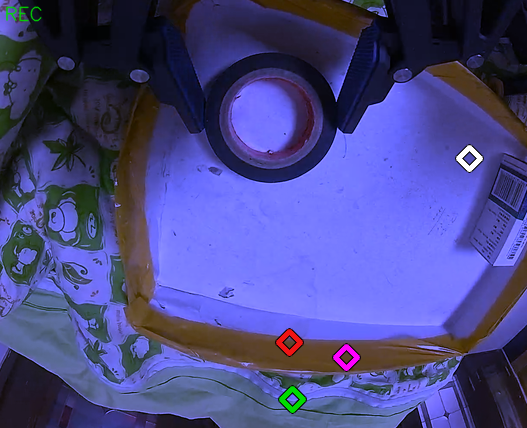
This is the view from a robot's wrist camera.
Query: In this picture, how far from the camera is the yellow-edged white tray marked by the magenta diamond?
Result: 6.6 inches
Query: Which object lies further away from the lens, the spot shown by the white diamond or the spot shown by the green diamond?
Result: the spot shown by the green diamond
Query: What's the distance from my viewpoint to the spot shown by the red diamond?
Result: 6.6 inches
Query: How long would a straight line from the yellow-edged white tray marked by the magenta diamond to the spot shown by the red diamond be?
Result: 1.8 inches
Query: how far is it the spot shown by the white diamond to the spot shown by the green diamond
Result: 9.8 inches
